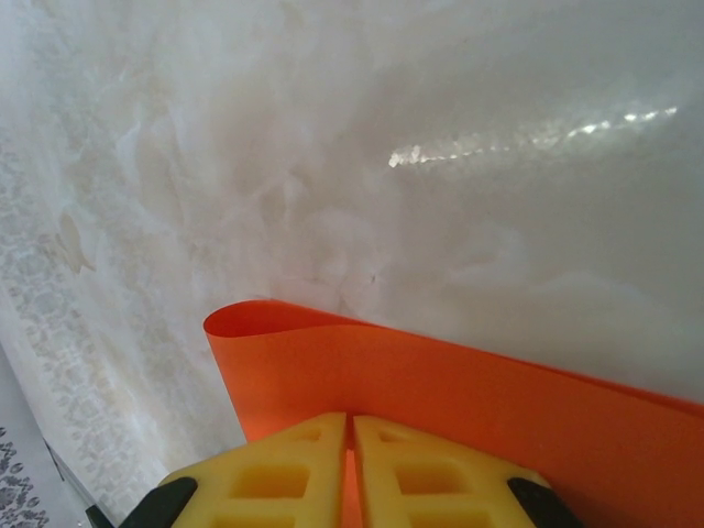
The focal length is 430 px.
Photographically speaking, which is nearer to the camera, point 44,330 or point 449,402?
point 449,402

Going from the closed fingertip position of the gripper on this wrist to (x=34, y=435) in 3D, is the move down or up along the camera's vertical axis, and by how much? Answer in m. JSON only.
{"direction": "down", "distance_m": 0.209}

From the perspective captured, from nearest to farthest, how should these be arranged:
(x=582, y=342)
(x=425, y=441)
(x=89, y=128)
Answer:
(x=582, y=342), (x=425, y=441), (x=89, y=128)

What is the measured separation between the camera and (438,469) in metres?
0.07

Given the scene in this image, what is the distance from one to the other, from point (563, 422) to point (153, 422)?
0.19m

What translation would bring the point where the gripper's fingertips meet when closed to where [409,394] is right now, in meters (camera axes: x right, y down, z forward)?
(0.009, -0.014, -0.019)

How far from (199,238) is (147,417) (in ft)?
0.44

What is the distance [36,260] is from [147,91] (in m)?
0.21

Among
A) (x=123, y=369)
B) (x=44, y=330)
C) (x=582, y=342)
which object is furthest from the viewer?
(x=44, y=330)

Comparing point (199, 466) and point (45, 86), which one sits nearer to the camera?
point (199, 466)

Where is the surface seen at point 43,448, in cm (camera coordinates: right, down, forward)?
(-46.1, 26.8, 63.8)

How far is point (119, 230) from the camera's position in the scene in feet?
0.48

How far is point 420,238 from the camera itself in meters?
0.06

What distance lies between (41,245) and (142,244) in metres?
0.14

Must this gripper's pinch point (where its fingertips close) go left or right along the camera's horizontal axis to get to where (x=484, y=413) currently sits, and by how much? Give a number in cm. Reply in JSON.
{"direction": "right", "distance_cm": 2.0}

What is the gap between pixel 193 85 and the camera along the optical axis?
89 millimetres

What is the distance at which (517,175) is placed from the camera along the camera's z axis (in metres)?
0.05

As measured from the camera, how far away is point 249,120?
81mm

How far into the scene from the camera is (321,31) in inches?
2.47

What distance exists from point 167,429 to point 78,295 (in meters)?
0.08

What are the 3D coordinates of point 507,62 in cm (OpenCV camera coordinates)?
(1.7, -2.3, 4.7)

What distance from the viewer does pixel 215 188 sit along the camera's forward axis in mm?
97

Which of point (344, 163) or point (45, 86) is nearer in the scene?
point (344, 163)

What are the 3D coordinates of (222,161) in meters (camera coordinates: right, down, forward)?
(-0.027, -0.023, 0.091)

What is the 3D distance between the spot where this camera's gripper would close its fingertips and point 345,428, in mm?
11

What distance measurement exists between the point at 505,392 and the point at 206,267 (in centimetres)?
8.0

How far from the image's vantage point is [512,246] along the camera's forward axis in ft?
0.18
